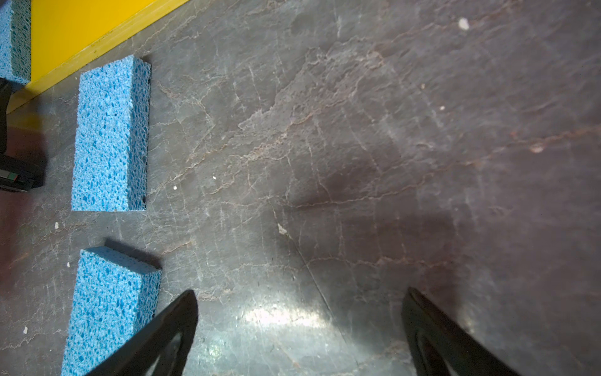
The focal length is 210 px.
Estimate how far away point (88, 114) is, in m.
0.19
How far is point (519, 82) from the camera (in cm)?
9.6
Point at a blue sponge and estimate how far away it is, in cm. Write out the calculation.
Location: (111, 136)
Edges: (108, 211), (113, 62)
Size in the image = sqrt((113 - 108)^2 + (211 - 62)^2) = 149 px
True size: about 11.8 cm
Depth = focal length * true size / size in the image = 210 * 11.8 / 149 = 16.6 cm
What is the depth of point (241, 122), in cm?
14.8
